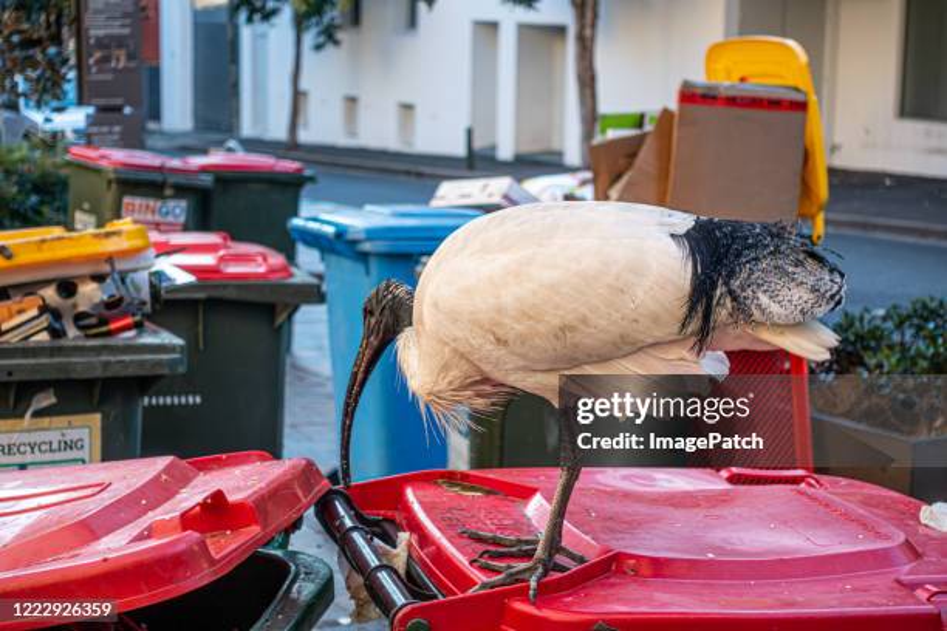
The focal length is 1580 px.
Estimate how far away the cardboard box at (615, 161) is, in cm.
691.4
